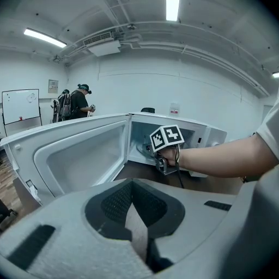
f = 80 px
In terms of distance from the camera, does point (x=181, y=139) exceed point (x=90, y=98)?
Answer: nope
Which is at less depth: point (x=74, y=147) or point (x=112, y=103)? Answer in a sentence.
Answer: Point (x=74, y=147) is closest.
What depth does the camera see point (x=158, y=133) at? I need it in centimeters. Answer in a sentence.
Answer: I'd estimate 26.3 cm.
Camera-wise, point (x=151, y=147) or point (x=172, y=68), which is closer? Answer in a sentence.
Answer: Point (x=151, y=147) is nearer the lens.
